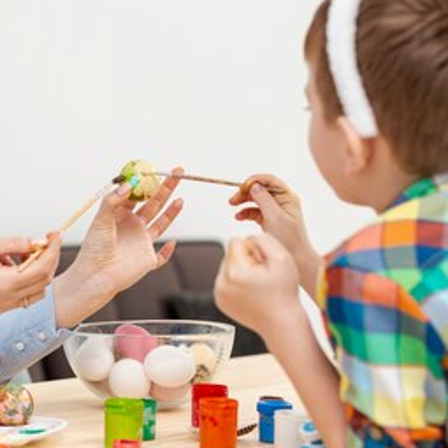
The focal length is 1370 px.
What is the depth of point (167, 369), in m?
1.809
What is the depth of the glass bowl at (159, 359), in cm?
183.0
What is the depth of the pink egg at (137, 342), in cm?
183.2
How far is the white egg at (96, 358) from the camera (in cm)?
182.5
